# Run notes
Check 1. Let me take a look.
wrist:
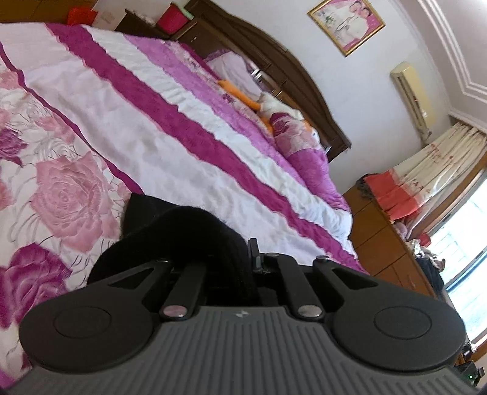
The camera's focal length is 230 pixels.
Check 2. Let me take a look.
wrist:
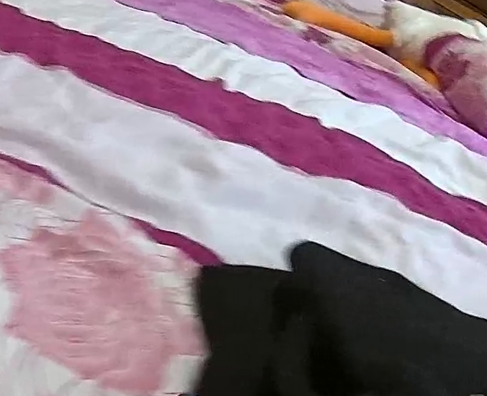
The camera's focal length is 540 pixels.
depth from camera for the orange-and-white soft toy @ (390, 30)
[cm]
156.4 cm
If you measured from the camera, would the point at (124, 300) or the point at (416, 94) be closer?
the point at (124, 300)
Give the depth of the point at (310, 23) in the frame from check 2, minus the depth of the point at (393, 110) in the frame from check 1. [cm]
-52.2 cm
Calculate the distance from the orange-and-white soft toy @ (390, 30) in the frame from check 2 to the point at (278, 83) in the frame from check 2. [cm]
92.5 cm
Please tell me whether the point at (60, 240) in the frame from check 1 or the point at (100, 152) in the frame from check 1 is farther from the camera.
the point at (100, 152) in the frame from check 1
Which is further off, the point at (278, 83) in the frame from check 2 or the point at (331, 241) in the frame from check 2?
the point at (278, 83) in the frame from check 2
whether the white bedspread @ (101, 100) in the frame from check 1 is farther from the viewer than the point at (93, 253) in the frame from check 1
yes
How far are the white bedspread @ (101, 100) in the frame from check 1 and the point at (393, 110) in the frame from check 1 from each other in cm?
268.2 cm
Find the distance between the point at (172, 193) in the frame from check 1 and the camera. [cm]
34.4 cm
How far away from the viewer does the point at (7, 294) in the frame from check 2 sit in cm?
25.3 cm
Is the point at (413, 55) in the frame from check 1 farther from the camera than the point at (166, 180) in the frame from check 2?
yes
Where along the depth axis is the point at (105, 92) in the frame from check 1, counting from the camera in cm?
36.4 cm
